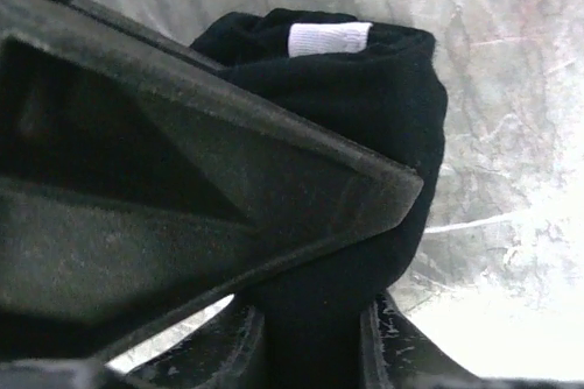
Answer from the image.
- Along the gripper's forward direction, how far do the fingertips have left to the black fabric at pixel <370, 93>? No need to be exact.
- ~6 millimeters
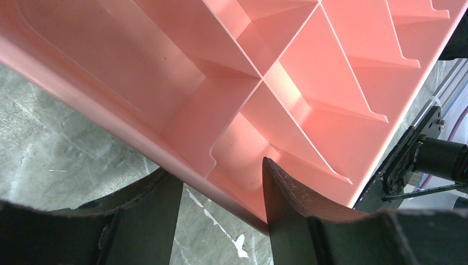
- Along the gripper's forward direction, how far do the fingertips have left to the pink tray at pixel <224, 82>? No need to be exact.
- ~38 millimeters
